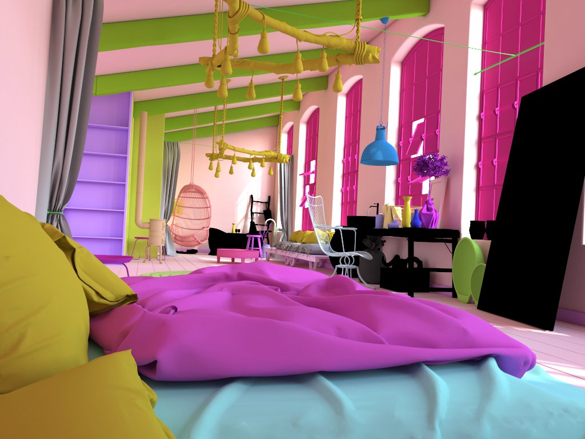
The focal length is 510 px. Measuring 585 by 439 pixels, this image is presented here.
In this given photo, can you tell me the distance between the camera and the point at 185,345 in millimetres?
1411

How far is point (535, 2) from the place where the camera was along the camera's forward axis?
5.42m

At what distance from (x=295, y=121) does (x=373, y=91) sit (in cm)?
469

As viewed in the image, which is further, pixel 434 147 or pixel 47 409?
pixel 434 147

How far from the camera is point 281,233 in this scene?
13987 millimetres

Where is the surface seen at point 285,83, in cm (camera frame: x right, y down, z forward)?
(-14, -298, 1068)

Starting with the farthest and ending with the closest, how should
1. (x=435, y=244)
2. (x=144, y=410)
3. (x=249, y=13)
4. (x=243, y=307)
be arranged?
(x=435, y=244) → (x=249, y=13) → (x=243, y=307) → (x=144, y=410)

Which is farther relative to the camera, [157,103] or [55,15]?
[157,103]

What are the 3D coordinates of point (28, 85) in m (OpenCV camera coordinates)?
(-1.82, -0.96, 3.49)

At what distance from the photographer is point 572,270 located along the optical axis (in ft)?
14.8

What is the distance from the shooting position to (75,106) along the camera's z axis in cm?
413

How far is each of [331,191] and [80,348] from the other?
30.4 feet

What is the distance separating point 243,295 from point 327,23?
5411 millimetres

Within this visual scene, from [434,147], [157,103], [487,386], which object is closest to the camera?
[487,386]

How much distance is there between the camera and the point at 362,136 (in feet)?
29.7

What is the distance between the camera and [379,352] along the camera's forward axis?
5.30 ft

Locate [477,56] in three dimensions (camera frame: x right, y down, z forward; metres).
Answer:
(2.26, -2.06, 6.20)

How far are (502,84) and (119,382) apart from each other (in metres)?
5.85

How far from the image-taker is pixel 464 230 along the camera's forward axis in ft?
20.1

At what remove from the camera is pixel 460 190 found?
243 inches

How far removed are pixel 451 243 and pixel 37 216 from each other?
4612mm

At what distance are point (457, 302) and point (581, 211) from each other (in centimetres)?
171

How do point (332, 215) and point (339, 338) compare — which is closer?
point (339, 338)
